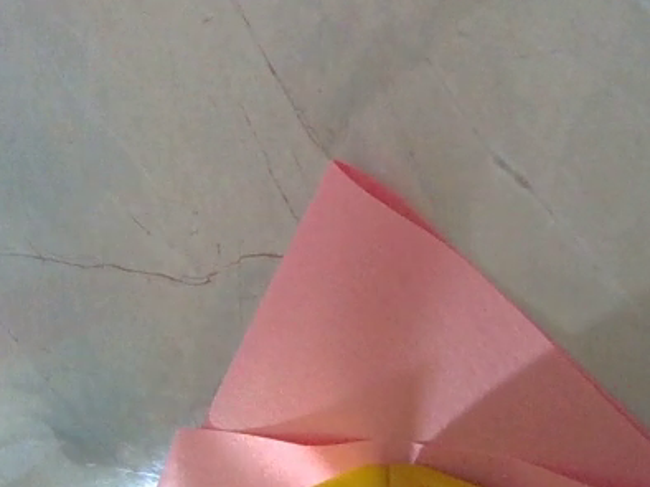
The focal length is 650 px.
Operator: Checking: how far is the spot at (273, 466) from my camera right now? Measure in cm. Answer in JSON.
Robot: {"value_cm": 10.8}
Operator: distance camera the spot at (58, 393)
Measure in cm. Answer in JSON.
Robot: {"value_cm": 16.8}
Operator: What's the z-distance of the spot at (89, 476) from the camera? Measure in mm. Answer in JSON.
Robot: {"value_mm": 173}
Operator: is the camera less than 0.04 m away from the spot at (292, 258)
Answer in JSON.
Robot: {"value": false}
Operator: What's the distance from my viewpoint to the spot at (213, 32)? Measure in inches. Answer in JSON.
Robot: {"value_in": 3.5}
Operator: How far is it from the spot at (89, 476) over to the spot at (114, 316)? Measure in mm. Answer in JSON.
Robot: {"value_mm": 62}
